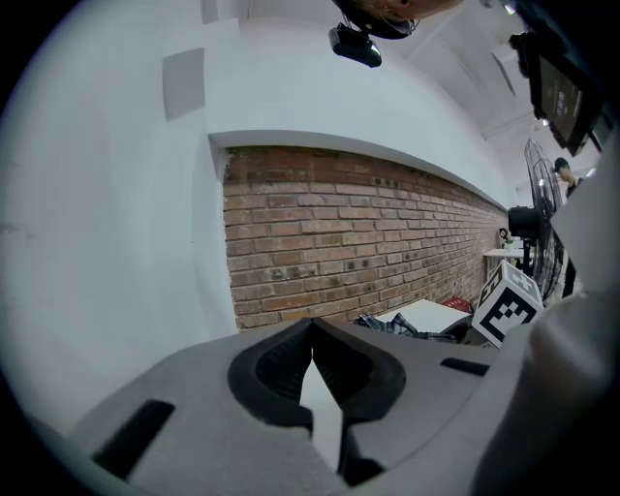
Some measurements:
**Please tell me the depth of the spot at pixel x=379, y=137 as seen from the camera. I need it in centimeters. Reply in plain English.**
The spot at pixel x=379, y=137 sits 51.8 cm from the camera.

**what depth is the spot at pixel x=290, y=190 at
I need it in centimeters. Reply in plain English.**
The spot at pixel x=290, y=190 has a depth from the camera of 57.8 cm.

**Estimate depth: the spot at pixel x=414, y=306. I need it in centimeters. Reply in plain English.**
The spot at pixel x=414, y=306 is at a depth of 45.2 cm.

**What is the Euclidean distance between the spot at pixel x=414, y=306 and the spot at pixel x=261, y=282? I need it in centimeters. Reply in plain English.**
A string stretched from the spot at pixel x=414, y=306 to the spot at pixel x=261, y=282 would measure 58.8 cm.

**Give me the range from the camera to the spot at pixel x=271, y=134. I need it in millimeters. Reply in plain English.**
From where the picture was taken, the spot at pixel x=271, y=134 is about 435 mm away.

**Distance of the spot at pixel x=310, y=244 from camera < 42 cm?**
No

